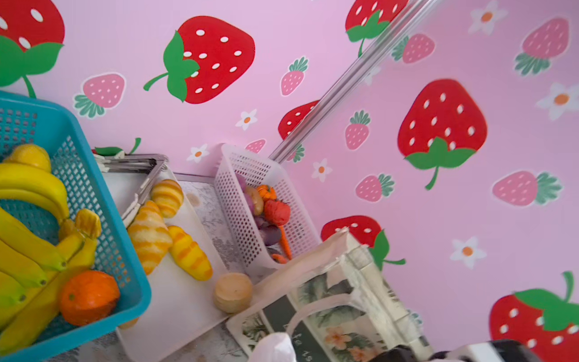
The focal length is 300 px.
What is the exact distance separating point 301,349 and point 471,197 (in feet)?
1.563

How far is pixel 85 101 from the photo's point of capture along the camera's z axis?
48.6 centimetres

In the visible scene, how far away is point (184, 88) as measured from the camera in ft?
1.941

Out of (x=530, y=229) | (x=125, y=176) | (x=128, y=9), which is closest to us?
(x=128, y=9)

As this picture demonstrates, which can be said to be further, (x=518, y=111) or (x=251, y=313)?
(x=518, y=111)

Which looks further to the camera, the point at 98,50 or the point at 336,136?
the point at 336,136

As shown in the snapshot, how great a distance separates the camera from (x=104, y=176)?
1.803 ft

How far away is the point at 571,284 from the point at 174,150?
82.6 cm

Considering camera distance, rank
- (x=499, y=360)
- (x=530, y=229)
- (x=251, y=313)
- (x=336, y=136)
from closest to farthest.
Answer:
(x=499, y=360) → (x=251, y=313) → (x=530, y=229) → (x=336, y=136)

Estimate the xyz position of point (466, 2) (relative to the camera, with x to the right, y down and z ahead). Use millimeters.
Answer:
(365, -347, 749)

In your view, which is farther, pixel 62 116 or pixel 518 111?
pixel 518 111

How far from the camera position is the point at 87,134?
527 millimetres

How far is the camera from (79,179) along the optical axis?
1.398 ft

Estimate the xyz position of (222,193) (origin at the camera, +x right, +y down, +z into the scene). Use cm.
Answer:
(-17.9, 3.4, 76.4)

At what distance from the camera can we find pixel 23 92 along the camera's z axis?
1.368ft

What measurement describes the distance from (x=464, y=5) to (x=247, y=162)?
585mm

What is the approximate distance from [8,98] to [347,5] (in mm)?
632

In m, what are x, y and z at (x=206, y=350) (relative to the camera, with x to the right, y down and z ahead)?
(-0.148, 0.280, 0.483)

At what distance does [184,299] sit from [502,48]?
0.781 metres

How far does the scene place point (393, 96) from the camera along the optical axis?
80.9cm

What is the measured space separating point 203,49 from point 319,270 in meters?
0.418

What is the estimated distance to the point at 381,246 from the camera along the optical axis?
2.572 ft

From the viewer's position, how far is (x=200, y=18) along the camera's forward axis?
0.513 metres
